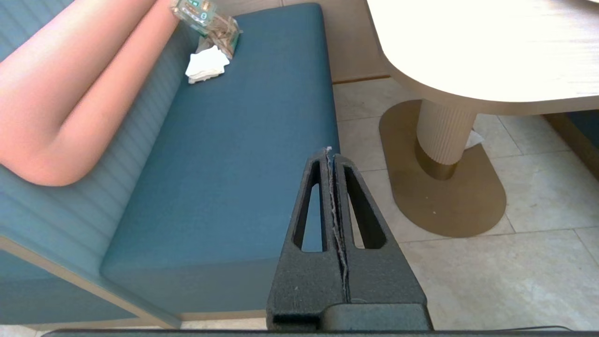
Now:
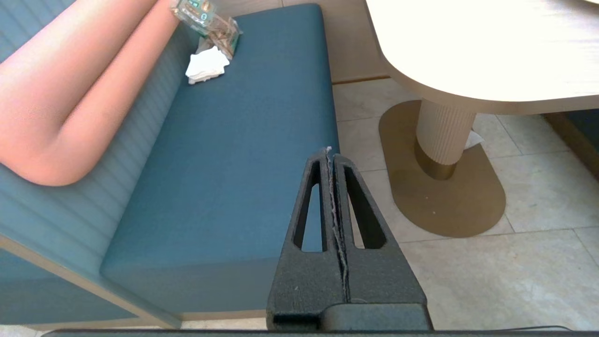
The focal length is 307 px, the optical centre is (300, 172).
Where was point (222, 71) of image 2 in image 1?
[221, 70]
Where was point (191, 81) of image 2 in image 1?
[190, 81]
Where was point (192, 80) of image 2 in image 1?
[191, 79]
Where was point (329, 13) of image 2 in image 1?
[330, 13]
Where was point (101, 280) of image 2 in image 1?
[101, 280]
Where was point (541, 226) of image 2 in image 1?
[542, 226]
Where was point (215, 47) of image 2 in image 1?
[215, 47]
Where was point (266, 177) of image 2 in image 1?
[265, 177]
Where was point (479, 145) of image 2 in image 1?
[479, 145]
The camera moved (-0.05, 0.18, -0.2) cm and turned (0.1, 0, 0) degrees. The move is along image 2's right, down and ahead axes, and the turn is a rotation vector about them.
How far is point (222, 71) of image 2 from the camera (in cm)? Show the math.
In image 1: (221, 70)
Lens distortion: small
With the camera's turn undone = (221, 70) rotated by (-0.1, 0, 0) degrees = (221, 71)
Shift in x = 221 − 222 = -1 px, too small to triangulate
Depth ≈ 107.0 cm
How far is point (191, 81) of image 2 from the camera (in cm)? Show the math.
In image 1: (190, 81)
Lens distortion: small
With the camera's turn undone = (190, 81) rotated by (-0.1, 0, 0) degrees = (190, 82)
Shift in x = 190 − 191 = -1 px, too small to triangulate
Depth ≈ 106.1 cm
